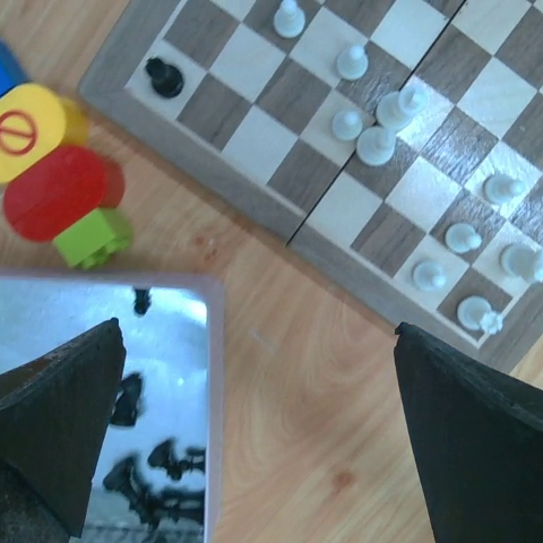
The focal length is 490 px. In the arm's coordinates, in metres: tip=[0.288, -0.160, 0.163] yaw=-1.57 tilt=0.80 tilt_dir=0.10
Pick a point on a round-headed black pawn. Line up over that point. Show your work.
Round-headed black pawn: pixel (165, 76)
Where the gripper would land: (282, 282)
Offset right in the image: about -0.057 m
Offset up in the image: about 0.107 m
Image right, in the arm's axes = (cos(yaw), sin(yaw)) = (cos(-1.57), sin(-1.57)) = (0.001, -1.000)
Image up, in the arm's axes = (-sin(yaw), cos(yaw)) = (1.000, 0.001)
Move = offset right * image right + offset up * image up = -0.057 * (0.001, -1.000) + 0.107 * (1.000, 0.001) = (0.107, 0.057) m
Goal = tip + move = (0.288, -0.160) + (0.107, 0.057) = (0.395, -0.103) m
Length of the move = sqrt(0.107^2 + 0.057^2) = 0.121 m
Lined up already (within 0.02 m)? 0.121 >= 0.02, so no
